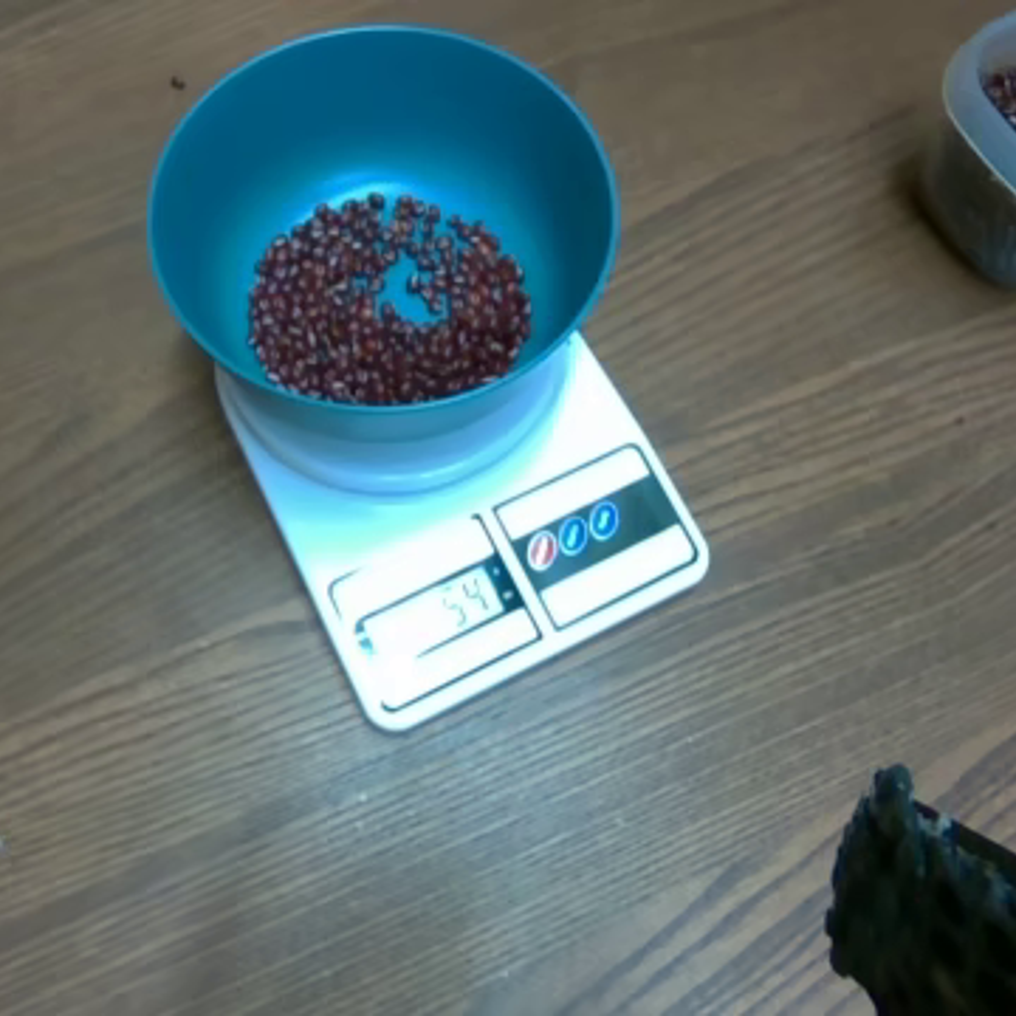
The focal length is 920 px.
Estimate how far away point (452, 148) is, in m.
0.387
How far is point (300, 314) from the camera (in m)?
0.374
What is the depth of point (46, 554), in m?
0.384
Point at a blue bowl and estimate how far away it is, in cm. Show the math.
Location: (396, 111)
Endpoints: (232, 372), (534, 71)
Size in the image = sqrt((534 - 232)**2 + (372 - 71)**2) = 426 px
True size ~ 16.3 cm
Distance from the camera = focal length * true size / size in the image = 920 * 16.3 / 426 = 35.2 cm
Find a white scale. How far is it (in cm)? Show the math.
Location: (495, 537)
Endpoints: (295, 558), (625, 405)
Size in the image = sqrt((625 - 295)**2 + (558 - 405)**2) = 364 px
True size ~ 15.1 cm
Distance from the camera = focal length * true size / size in the image = 920 * 15.1 / 364 = 38.2 cm
